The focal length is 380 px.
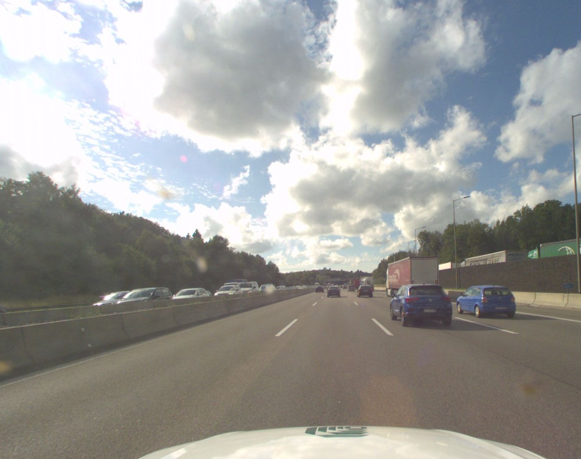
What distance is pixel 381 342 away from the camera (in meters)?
9.41

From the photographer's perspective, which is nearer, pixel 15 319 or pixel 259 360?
pixel 259 360

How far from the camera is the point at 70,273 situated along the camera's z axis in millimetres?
71490

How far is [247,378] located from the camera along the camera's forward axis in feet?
20.2

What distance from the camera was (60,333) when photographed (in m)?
8.97

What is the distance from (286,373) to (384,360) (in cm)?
205

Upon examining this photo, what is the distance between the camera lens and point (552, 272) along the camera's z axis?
2696cm

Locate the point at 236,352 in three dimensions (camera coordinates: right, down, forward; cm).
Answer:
(-122, 283, 862)

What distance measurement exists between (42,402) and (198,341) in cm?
585

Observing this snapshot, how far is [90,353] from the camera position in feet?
30.5

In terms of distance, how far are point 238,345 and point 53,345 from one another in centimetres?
403

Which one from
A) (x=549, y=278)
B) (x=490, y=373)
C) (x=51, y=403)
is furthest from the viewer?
(x=549, y=278)

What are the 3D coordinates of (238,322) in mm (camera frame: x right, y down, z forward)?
(-2181, 4014, 16285)

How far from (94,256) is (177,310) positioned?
229 feet

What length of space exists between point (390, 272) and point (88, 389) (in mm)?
42197

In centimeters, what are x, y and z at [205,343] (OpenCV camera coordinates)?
(-227, 310, 1036)

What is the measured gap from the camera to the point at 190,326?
1513 cm

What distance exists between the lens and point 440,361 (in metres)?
6.81

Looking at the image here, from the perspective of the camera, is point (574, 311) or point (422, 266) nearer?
point (574, 311)

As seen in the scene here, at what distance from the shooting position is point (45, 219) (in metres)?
73.2

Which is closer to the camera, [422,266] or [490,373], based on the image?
[490,373]

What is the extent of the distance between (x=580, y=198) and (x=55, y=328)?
2918cm

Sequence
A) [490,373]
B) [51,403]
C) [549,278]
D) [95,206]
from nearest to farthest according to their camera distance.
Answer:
1. [51,403]
2. [490,373]
3. [549,278]
4. [95,206]
